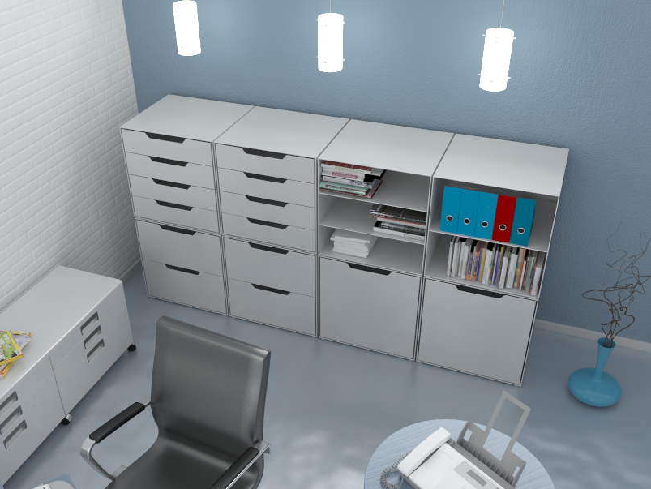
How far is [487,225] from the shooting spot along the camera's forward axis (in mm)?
3422

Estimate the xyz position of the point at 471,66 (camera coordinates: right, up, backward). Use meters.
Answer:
(0.73, 0.89, -3.62)

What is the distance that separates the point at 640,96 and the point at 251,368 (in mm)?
2232

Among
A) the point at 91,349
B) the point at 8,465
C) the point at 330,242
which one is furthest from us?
the point at 330,242

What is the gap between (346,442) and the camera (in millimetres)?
3497

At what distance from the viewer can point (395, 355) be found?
4.02 m

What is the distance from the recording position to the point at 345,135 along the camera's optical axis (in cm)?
377

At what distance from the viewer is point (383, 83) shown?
12.5 feet

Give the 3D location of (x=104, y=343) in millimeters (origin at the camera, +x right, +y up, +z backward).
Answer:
(-1169, -523, -3759)

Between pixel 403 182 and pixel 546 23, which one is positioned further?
pixel 403 182

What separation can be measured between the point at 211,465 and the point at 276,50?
2230 mm

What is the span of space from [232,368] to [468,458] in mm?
906

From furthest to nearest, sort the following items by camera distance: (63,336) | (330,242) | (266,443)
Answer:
(330,242)
(63,336)
(266,443)

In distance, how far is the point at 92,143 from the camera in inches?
161

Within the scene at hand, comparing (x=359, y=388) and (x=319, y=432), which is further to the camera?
(x=359, y=388)

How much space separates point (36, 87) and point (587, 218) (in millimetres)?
2913

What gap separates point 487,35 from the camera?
10.6 feet

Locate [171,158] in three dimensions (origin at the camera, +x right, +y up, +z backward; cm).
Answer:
(-83, 46, -386)

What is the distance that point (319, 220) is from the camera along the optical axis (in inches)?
147

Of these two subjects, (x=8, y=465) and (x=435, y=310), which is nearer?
(x=8, y=465)

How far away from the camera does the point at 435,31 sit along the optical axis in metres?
3.59

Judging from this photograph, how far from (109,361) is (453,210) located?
198 centimetres

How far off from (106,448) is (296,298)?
1282 mm
